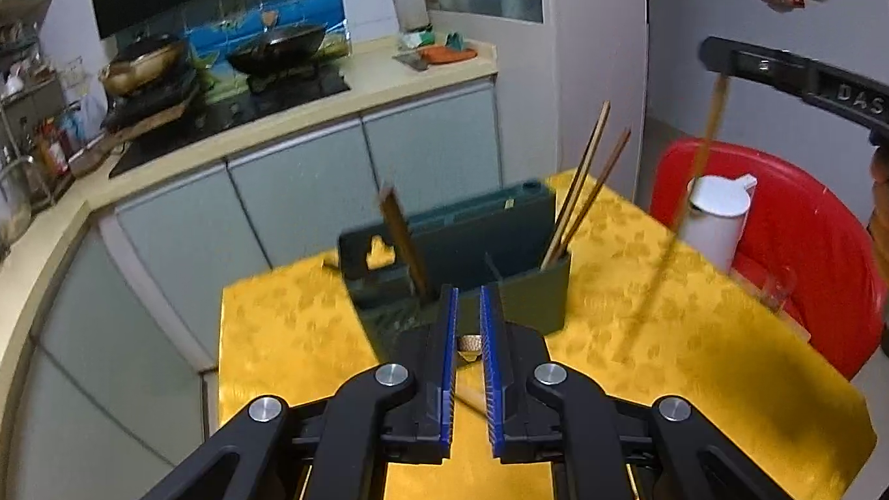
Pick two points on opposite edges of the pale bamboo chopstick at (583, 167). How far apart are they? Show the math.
Physical size ≈ 17.9 cm
Edges: (542, 269), (610, 103)
Size in pixels = sqrt((610 - 542)^2 + (269 - 103)^2) = 179 px
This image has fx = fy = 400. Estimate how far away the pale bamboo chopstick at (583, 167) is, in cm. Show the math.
Distance from the camera = focal length * physical size / size in pixels = 400 * 17.9 / 179 = 40.0 cm
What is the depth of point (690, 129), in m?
2.069
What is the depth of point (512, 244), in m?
0.398
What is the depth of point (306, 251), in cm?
107.2
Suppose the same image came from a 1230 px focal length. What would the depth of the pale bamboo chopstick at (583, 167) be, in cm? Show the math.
Distance from the camera = focal length * physical size / size in pixels = 1230 * 17.9 / 179 = 123.0 cm
